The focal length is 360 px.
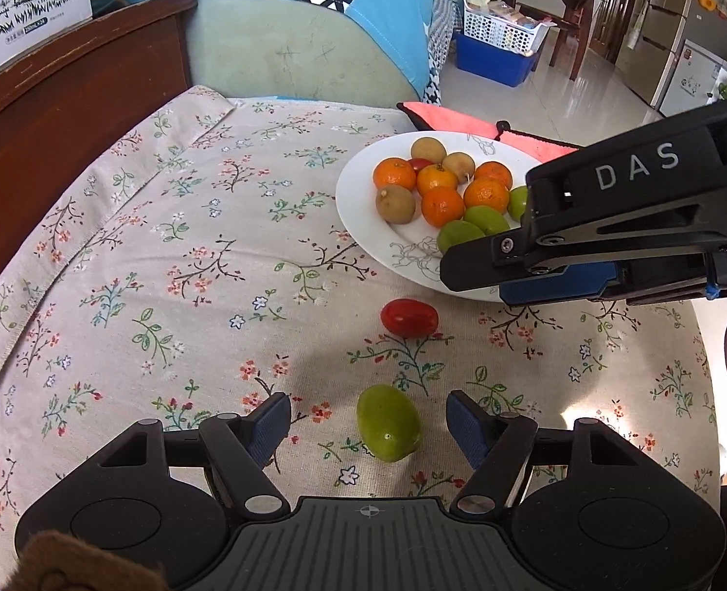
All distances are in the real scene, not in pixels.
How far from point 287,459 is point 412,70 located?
0.418m

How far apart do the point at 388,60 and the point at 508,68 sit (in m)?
1.449

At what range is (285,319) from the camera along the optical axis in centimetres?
20.6

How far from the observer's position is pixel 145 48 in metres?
0.285

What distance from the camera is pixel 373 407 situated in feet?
0.497

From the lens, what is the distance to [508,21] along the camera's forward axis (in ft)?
3.868

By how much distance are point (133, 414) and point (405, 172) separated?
0.239 metres

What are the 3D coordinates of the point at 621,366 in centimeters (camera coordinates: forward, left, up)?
(19.3, -17.1, -4.5)

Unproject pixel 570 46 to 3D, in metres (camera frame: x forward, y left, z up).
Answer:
(1.906, -1.518, 1.884)

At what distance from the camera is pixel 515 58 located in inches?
51.73

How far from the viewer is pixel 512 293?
157mm

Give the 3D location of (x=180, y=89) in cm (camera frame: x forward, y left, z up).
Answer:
(38.0, 24.2, 27.4)

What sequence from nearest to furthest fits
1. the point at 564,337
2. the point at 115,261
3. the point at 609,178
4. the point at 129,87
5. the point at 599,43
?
the point at 609,178
the point at 564,337
the point at 115,261
the point at 129,87
the point at 599,43

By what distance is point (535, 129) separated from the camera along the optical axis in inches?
44.96

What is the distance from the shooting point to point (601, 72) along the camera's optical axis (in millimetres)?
2271

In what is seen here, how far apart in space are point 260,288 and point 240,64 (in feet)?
1.178

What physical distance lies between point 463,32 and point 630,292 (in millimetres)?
1812

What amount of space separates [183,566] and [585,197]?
0.347 ft

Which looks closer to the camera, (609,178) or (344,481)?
(609,178)

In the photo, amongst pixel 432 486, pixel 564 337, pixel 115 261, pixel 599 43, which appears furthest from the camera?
pixel 599 43

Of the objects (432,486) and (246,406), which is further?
(246,406)

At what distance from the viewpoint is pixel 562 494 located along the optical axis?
0.056m

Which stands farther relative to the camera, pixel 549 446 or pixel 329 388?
pixel 329 388
